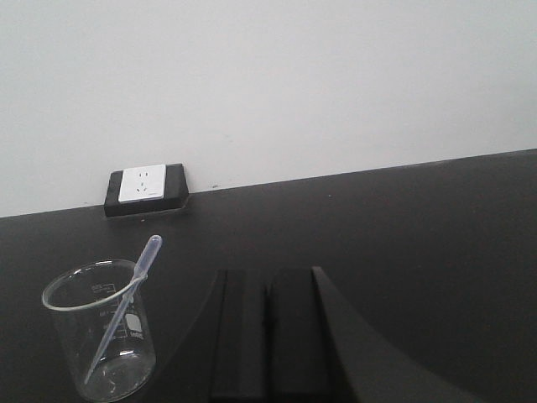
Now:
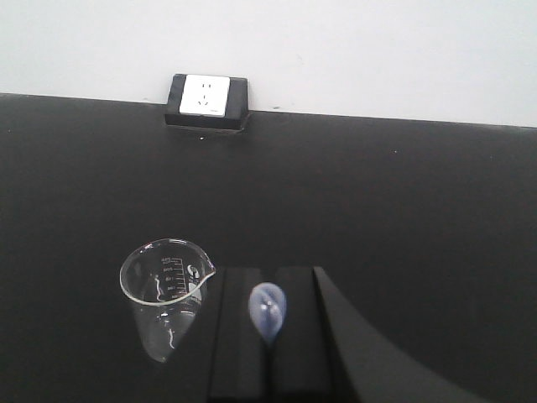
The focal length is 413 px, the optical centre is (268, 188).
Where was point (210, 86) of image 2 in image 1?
[146, 174]
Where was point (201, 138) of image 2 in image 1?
[142, 220]
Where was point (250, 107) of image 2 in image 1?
[190, 190]
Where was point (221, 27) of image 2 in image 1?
[151, 121]
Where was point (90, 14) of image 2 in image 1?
[25, 132]
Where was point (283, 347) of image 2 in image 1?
on the gripper
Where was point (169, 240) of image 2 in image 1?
[99, 263]
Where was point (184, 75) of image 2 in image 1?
[121, 171]
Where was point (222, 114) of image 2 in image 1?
[161, 195]
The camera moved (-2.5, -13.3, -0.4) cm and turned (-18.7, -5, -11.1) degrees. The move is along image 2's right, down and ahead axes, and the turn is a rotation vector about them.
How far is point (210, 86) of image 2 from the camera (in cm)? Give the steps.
Same point in image 1: (146, 174)
Lens distortion: small
With the camera's turn undone = (146, 174) rotated by (18.7, 5, 11.1) degrees = (195, 13)
Disparity in y = 13 - 86 = -73 px
Pixels from centre = 13 - 188 = -175 px
Depth = (focal length * move down - pixels from centre * move ahead) / disparity = (413 * (-13.3) - (-175) * (-0.4)) / (-73) = (-5492.9 - 70) / (-73) = -5562.9 / (-73) = 76.2 cm
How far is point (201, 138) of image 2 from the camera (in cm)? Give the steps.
Same point in image 1: (142, 220)
Lens distortion: small
With the camera's turn undone = (142, 220) rotated by (18.7, 5, 11.1) degrees = (186, 62)
Disparity in y = 62 - 138 = -76 px
Pixels from centre = 62 - 188 = -126 px
Depth = (focal length * move down - pixels from centre * move ahead) / disparity = (413 * (-13.3) - (-126) * (-0.4)) / (-76) = (-5492.9 - 50.4) / (-76) = -5543.3 / (-76) = 72.9 cm
